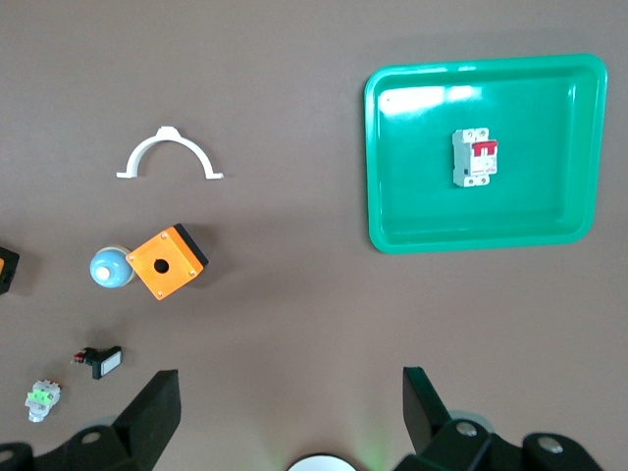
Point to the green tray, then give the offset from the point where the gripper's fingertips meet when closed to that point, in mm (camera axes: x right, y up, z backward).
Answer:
[412,196], offset (156, 121, -409)

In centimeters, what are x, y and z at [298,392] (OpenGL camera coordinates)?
(-3.0, -26.4, -64.6)

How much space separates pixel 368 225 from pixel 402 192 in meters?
0.071

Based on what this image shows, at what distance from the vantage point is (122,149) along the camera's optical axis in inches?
21.93

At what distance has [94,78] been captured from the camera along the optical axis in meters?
0.535

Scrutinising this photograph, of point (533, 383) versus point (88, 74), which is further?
point (533, 383)

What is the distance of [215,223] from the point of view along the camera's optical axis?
581 mm

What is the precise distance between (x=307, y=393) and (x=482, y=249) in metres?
0.374

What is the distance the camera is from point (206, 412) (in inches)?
25.77

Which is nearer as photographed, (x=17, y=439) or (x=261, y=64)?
(x=261, y=64)

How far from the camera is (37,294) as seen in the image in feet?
1.989

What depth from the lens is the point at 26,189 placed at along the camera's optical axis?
569mm

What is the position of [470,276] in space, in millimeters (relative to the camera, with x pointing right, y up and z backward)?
(244, -62, -601)

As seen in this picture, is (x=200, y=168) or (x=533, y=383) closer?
(x=200, y=168)

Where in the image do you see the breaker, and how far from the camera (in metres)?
(476, 158), 0.496 metres

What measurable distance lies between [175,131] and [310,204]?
220mm

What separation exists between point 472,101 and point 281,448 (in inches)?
25.71

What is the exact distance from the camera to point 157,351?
0.629 meters

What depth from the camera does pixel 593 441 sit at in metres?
0.668
